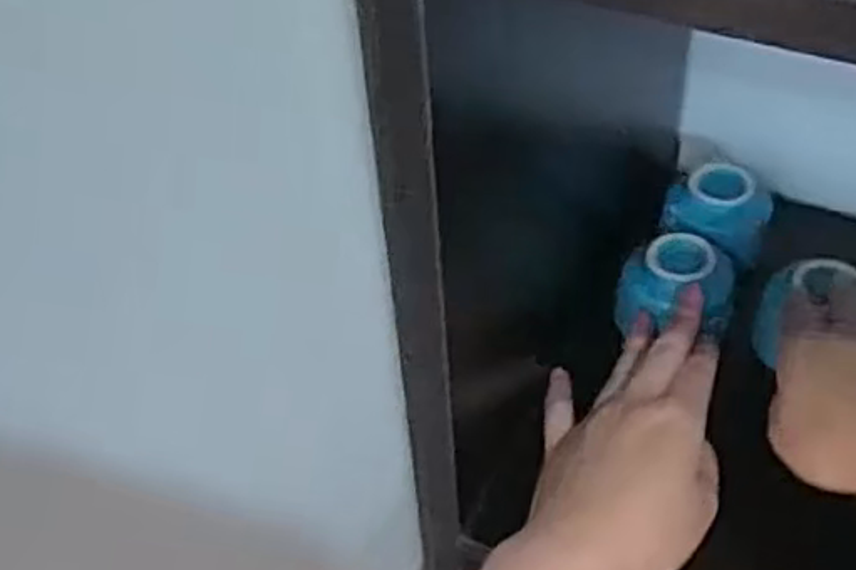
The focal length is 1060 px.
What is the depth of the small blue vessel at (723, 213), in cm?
58.8
